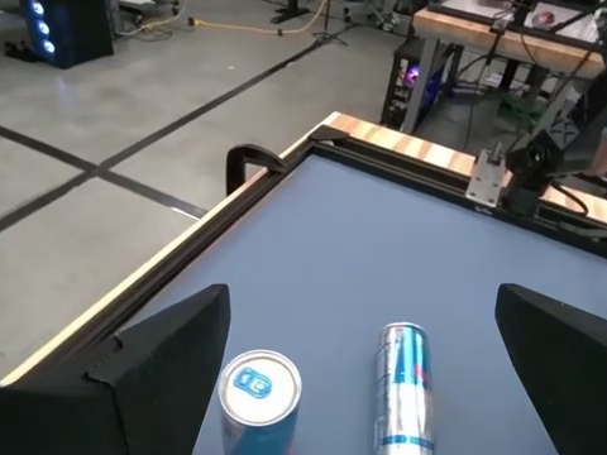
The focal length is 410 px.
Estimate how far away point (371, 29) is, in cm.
482.3
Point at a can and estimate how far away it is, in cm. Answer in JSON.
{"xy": [262, 386], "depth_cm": 25.5}
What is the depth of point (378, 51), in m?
4.331
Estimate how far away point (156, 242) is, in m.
1.598
